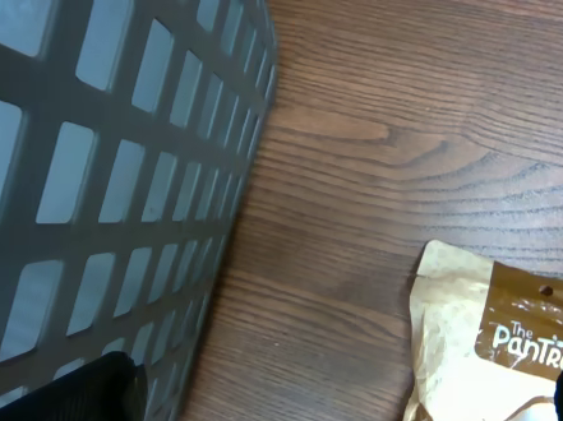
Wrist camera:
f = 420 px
Which way, closer to the camera or farther from it, must the brown snack bag at 504,319 be carried to arrive at the grey basket at 101,96?
(A) farther
(B) closer
-> B
With the grey basket at 101,96 as the fixed target, is the brown snack bag at 504,319 moved down or up in the image?
(A) up
(B) down
-> A
The brown snack bag at 504,319 is the target. Which way does the grey basket at 101,96 have to move in the image to reach it, right or left?
(A) left
(B) right
-> B
